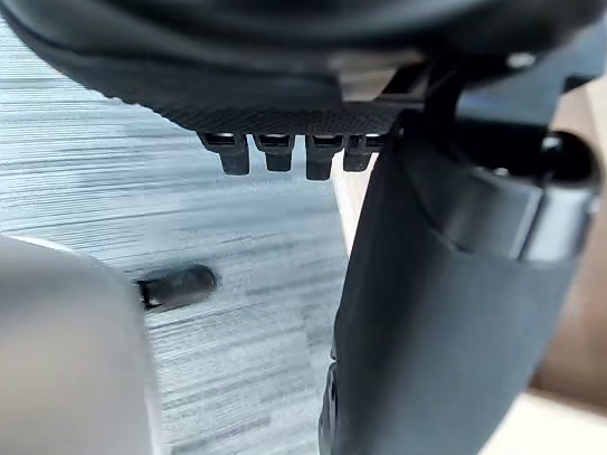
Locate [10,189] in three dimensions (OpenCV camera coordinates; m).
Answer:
(-0.430, -0.056, 0.486)

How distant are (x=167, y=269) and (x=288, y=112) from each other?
21.02 inches

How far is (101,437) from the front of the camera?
115 mm

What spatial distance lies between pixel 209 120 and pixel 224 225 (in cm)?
52.4

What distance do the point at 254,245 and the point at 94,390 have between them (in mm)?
478

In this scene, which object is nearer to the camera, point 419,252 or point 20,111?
point 419,252

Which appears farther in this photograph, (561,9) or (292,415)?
(292,415)

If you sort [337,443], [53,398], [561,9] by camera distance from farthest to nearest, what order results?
[53,398] → [337,443] → [561,9]

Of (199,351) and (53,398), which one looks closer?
(53,398)

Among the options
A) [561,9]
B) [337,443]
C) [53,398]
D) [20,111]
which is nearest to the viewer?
[561,9]

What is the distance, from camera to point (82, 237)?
0.507m

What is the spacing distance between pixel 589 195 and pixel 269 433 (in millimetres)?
636

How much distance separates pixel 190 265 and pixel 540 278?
22.05 inches

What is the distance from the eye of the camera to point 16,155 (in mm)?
494

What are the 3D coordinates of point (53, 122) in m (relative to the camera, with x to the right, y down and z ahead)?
(-0.388, -0.163, 0.516)

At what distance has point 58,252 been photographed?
137 mm

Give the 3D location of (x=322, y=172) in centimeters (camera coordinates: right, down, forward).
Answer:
(0.9, -2.5, 15.4)

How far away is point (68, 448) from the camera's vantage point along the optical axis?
0.107m

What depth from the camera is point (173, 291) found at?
0.521 m

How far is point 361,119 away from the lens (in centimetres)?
6.4

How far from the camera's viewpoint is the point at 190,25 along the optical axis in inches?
1.57

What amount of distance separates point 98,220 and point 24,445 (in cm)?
48.4

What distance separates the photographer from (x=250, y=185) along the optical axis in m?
0.609
